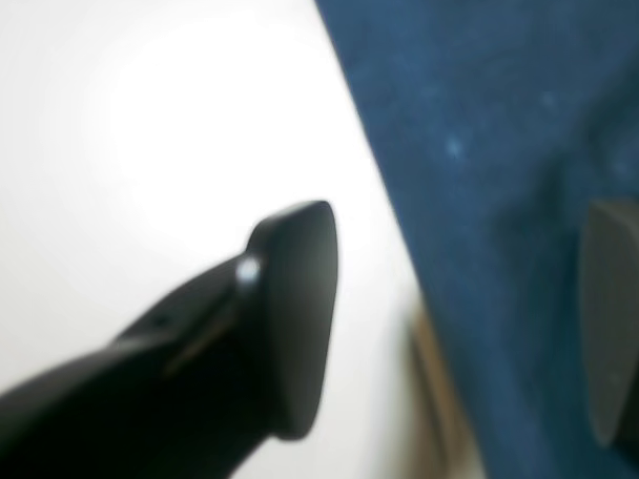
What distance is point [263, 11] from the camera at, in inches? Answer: 7 inches
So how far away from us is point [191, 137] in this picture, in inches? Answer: 7 inches
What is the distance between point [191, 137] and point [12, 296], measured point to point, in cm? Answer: 6 centimetres
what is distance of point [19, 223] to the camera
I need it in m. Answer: 0.18 metres
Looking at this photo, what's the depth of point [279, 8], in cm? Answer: 17 centimetres
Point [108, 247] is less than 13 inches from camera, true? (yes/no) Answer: Yes
